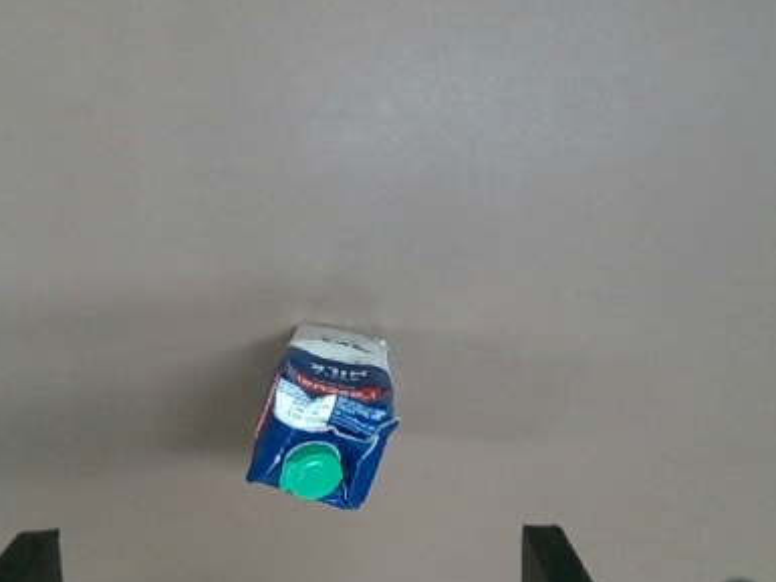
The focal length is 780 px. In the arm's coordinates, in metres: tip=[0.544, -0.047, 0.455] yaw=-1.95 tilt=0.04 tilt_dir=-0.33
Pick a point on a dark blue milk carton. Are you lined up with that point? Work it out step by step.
Dark blue milk carton: at (327, 423)
Going straight down, the gripper lands at: (325, 286)
Gap right in the picture ≈ 0.002 m
Gap up in the picture ≈ -0.052 m
Picture right, in the arm's axes = (cos(yaw), sin(yaw)) = (cos(-1.95), sin(-1.95)) = (-0.370, -0.929)
Picture up, in the arm's axes = (-sin(yaw), cos(yaw)) = (0.929, -0.370)
Move = gap right × picture right + gap up × picture up = 0.002 × (-0.370, -0.929) + (-0.052) × (0.929, -0.370) = (-0.049, 0.017) m
Target = tip + move = (0.544, -0.047) + (-0.049, 0.017) = (0.495, -0.030) m
Distance to move = √((-0.049)² + 0.017²) = 0.052 m
Lined up (within 0.02 m)? 0.052 ≥ 0.02, so no
